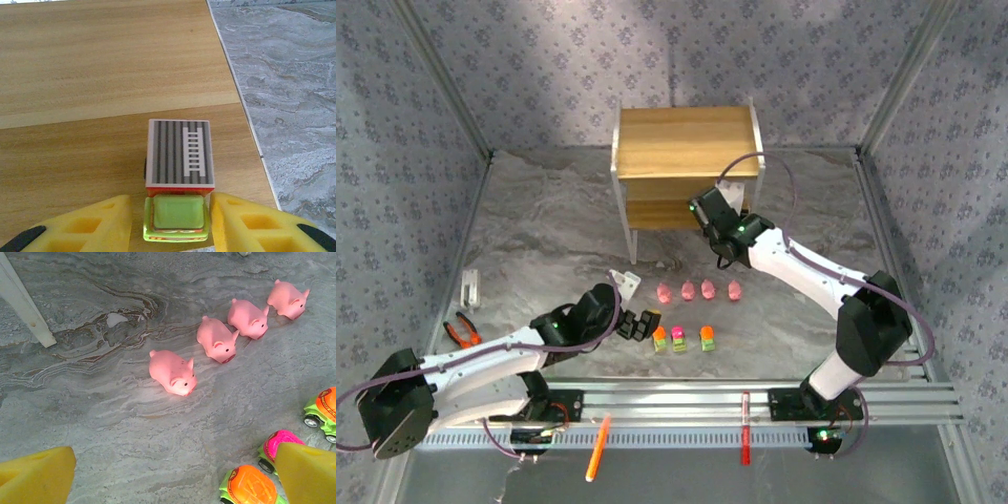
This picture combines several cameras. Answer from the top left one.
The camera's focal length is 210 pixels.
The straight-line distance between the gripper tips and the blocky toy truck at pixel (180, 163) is 2.5 centimeters.
